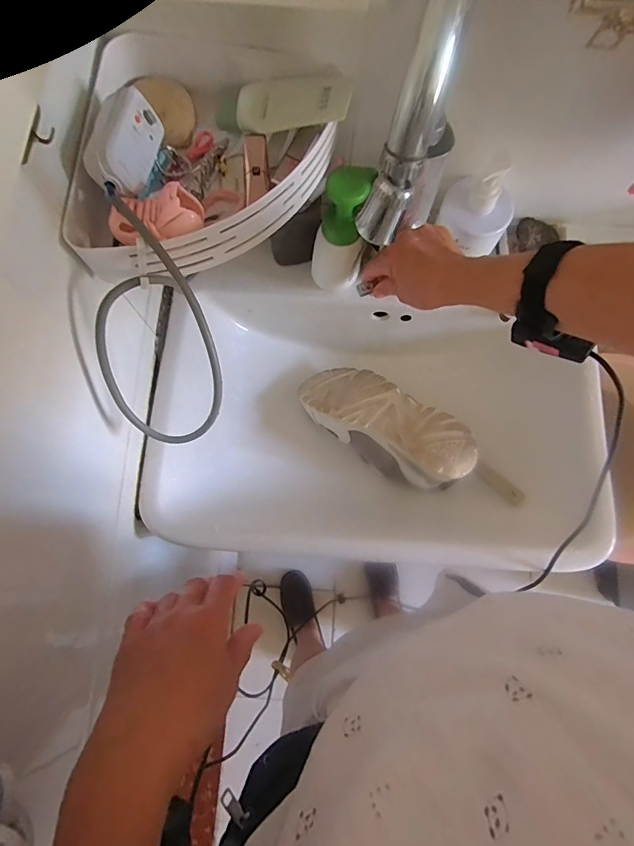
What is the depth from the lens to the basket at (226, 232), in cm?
38.0
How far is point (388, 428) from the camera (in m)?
0.59
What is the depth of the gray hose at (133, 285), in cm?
38.1
